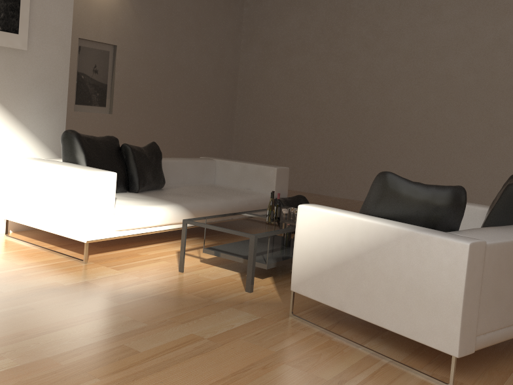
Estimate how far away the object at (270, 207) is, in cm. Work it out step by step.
Edges: (272, 190), (269, 224)
Real size ≈ 27.7 cm
Apparent size = √((272 - 269)² + (224 - 190)²) = 34 px
Focal length ≈ 580 px
Distance = focal length · real size / apparent size = 580 · 27.7 / 34 = 472.5 cm
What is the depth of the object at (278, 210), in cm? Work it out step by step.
Edges: (278, 193), (277, 224)
Real size ≈ 25.9 cm
Apparent size = √((278 - 277)² + (224 - 193)²) = 31 px
Distance = focal length · real size / apparent size = 580 · 25.9 / 31 = 484.6 cm
